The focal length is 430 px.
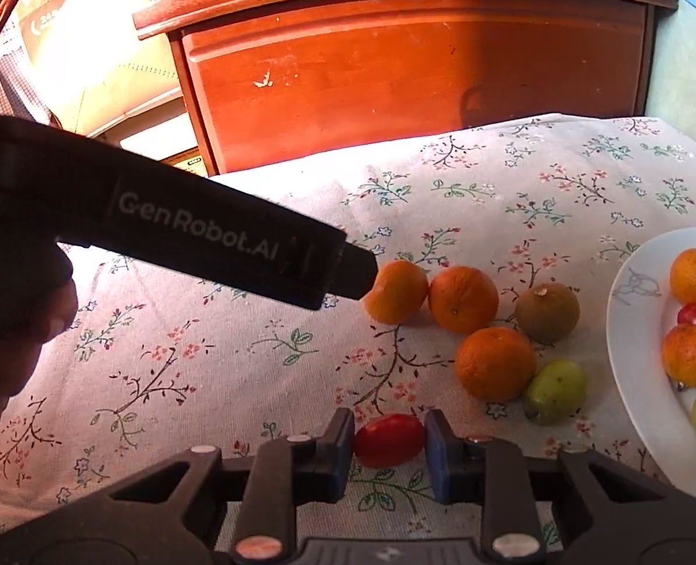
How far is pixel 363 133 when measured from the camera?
0.377 m

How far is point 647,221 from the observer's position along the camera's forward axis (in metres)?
0.238

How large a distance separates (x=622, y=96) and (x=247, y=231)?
1.461 ft

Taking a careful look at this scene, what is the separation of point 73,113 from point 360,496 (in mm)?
478

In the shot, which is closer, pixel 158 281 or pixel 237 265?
pixel 237 265

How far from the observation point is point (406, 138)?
38.3 centimetres

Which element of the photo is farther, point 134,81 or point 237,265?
point 134,81

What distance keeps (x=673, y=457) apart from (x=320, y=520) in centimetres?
13.6

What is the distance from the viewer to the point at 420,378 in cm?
18.8

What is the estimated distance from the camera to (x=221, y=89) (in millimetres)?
339

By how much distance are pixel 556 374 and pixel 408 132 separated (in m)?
0.286

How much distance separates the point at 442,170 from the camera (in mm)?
323

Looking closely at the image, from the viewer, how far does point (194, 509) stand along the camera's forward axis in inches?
2.60

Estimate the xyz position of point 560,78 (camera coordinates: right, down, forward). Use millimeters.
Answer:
(195, -199, 346)

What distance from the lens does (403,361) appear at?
0.644ft

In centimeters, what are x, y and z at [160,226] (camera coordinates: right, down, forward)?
(-3.6, -1.1, 7.7)

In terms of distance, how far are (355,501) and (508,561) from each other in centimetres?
10.9

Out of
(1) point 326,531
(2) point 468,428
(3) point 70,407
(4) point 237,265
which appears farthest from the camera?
(3) point 70,407

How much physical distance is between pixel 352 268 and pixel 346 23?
261mm

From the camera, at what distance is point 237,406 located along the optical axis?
0.189 metres

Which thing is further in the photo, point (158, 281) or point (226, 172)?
point (226, 172)

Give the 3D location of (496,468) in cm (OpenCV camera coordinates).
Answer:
(2.9, 3.6, 7.7)

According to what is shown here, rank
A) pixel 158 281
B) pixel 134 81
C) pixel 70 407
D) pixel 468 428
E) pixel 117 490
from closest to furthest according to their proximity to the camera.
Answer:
1. pixel 117 490
2. pixel 468 428
3. pixel 70 407
4. pixel 158 281
5. pixel 134 81
